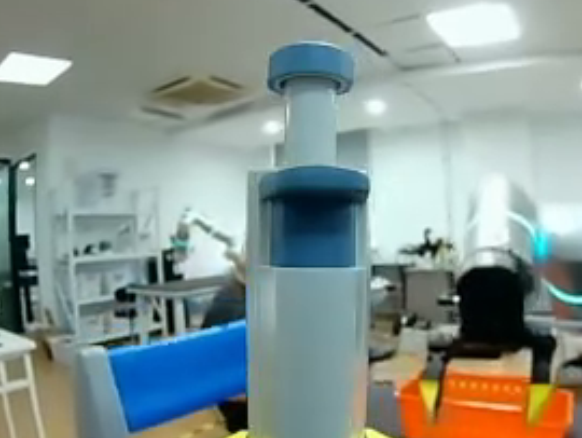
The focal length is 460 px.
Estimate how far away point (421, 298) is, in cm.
415.7
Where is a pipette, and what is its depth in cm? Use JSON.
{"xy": [307, 395], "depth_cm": 7.9}
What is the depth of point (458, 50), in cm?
341.3
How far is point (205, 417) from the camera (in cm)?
274.1
